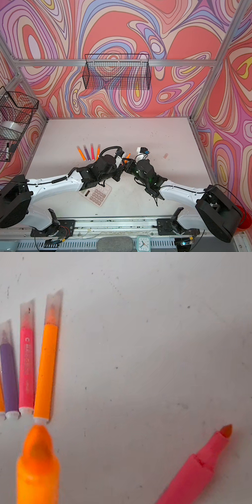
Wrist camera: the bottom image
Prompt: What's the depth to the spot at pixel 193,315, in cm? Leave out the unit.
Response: 25.5

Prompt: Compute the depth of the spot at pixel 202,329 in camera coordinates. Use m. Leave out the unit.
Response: 0.248

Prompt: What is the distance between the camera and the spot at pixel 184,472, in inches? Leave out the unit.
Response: 8.6

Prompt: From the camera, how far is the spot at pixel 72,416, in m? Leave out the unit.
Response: 0.304

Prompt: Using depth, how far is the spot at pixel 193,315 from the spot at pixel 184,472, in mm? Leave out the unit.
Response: 101

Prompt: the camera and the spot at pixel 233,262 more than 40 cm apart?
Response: no

